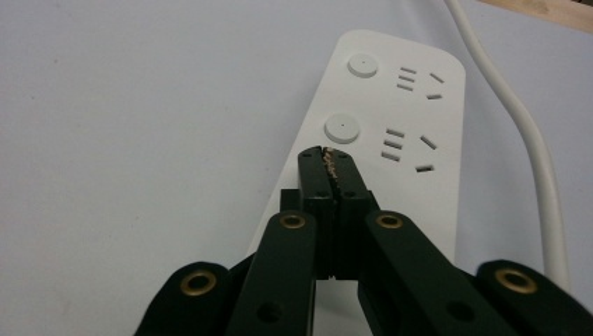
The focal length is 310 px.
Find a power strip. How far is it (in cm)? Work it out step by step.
Position in the image: (386, 112)
Opposite edges: (295, 140), (460, 150)
Apparent size = √((460 − 295)² + (150 − 140)²) = 165 px
True size ≈ 7.0 cm
Depth = focal length × true size / apparent size = 310 × 7.0 / 165 = 13.2 cm
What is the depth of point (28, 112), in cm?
15.9
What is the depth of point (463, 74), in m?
0.153
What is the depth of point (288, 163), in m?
0.100
